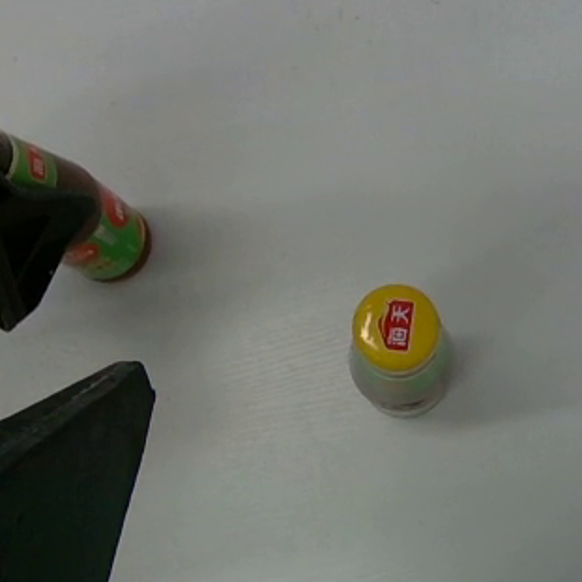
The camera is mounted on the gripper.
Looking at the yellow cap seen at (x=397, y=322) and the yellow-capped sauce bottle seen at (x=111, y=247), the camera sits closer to the yellow cap.
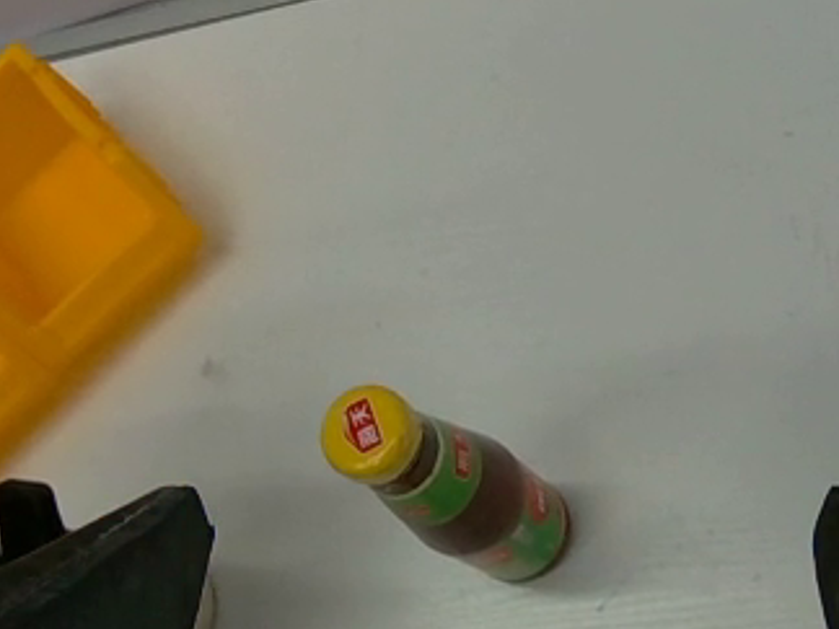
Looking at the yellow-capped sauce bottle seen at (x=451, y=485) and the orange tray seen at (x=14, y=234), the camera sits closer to the yellow-capped sauce bottle.
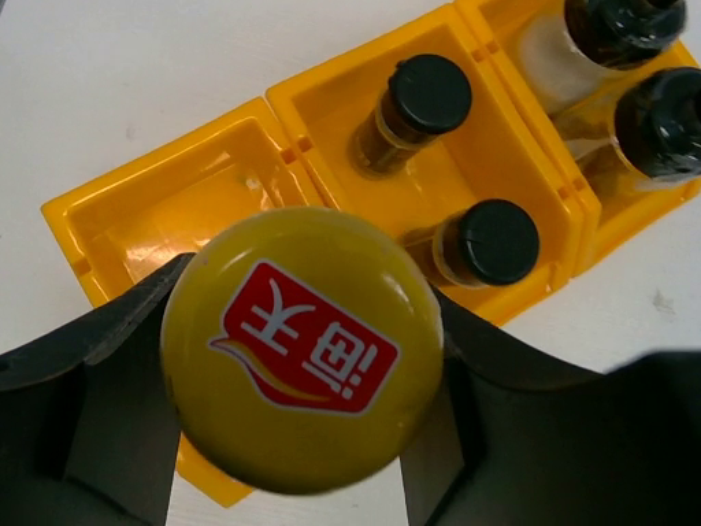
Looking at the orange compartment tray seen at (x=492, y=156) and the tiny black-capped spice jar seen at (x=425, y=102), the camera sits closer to the tiny black-capped spice jar.
